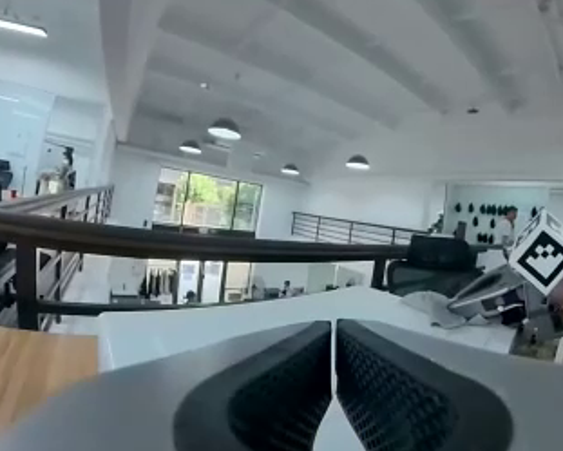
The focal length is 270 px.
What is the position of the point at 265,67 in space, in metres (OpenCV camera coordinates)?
(-0.347, -2.574, 4.108)

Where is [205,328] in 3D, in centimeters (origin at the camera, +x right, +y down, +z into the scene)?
(-8.9, 11.9, 31.7)

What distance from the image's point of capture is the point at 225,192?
676.7cm

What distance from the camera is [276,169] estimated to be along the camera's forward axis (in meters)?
6.61

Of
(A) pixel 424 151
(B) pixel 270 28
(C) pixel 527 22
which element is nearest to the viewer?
(C) pixel 527 22

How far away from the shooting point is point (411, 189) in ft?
17.04

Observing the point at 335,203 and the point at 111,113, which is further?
the point at 335,203

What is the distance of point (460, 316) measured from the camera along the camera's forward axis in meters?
0.34

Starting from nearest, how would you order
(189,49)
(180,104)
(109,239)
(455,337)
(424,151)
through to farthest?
(455,337)
(109,239)
(189,49)
(424,151)
(180,104)

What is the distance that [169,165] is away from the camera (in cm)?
653.6

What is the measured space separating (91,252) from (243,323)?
655mm

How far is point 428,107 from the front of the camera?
177.06 inches

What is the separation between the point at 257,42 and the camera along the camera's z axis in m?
3.68

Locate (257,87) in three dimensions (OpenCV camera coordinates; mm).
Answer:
(-533, -2658, 4985)

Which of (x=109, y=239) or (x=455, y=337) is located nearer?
(x=455, y=337)

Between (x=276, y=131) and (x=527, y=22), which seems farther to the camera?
(x=276, y=131)

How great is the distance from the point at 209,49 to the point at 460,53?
3865 mm

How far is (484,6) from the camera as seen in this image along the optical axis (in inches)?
74.69

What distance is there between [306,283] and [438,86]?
635.8 cm

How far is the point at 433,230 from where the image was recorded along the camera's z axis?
5001 mm

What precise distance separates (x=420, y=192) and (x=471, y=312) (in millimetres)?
5431

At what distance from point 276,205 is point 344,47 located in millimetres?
4134

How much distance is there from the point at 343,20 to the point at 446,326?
12.665 ft
